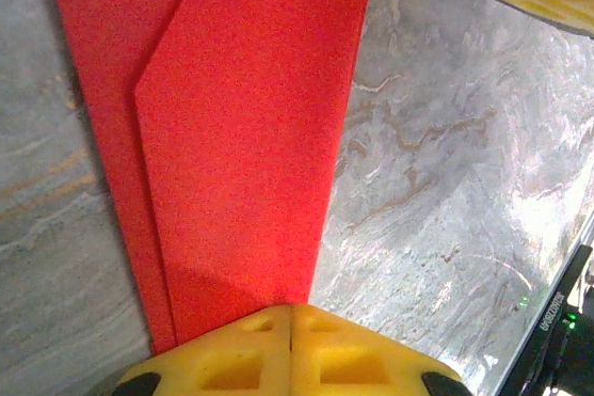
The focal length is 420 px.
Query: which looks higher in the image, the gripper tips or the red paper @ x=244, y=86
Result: the red paper @ x=244, y=86
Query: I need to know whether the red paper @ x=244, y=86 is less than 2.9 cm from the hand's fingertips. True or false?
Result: false
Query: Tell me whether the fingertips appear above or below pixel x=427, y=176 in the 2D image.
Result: below
